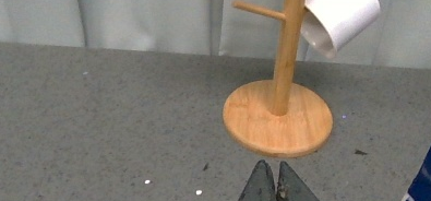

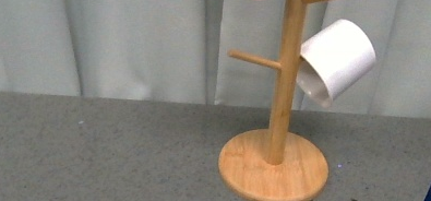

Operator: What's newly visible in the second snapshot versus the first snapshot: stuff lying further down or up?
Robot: up
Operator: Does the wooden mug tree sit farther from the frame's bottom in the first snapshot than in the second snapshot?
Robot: yes
